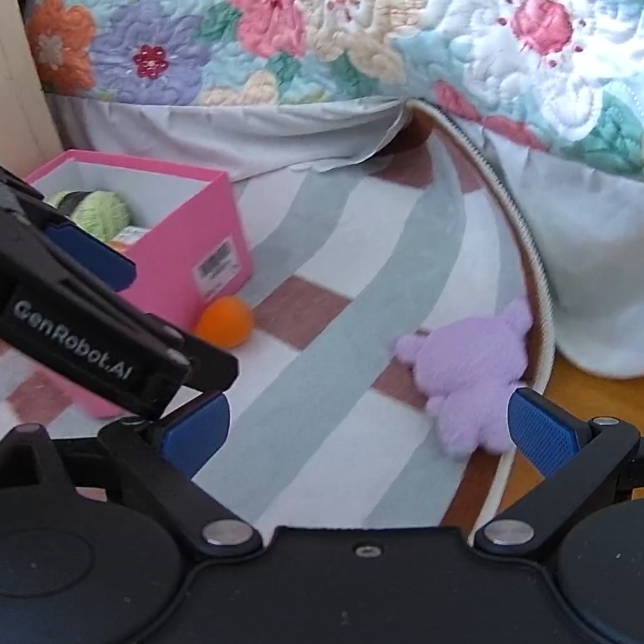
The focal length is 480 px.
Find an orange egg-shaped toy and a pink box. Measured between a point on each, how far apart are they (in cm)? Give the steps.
Orange egg-shaped toy: pixel (227, 322), depth ≈ 35.5 cm
Pink box: pixel (191, 258), depth ≈ 36.0 cm
Offset across the image ≈ 5.9 cm
Depth offset = 36.0 − 35.5 = 0.5 cm
Straight-line distance = √(offset across the image² + depth offset²) = √(5.9² + 0.5²) = 5.9 cm
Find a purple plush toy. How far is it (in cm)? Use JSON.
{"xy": [468, 368], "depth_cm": 30.0}
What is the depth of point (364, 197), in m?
0.470
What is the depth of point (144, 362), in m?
0.115
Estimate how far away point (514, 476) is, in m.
0.279
